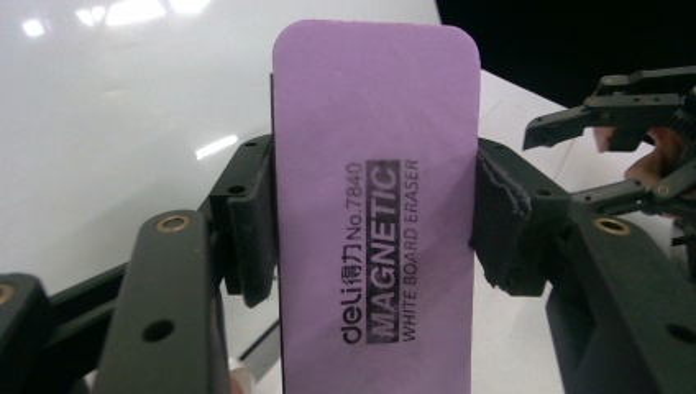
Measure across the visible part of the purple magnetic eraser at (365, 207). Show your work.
Real size: about 5.4 cm
Edge pixels: (278, 207), (471, 207)
Size in pixels = 471 - 278 = 193 px
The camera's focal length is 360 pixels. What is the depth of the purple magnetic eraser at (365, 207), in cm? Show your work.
Depth = focal length * real size / size in pixels = 360 * 5.4 / 193 = 10.1 cm
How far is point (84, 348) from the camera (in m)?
0.07
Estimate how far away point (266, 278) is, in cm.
8.6
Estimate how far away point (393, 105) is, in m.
0.10
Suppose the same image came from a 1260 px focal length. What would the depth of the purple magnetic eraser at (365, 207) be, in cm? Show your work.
Depth = focal length * real size / size in pixels = 1260 * 5.4 / 193 = 35.3 cm
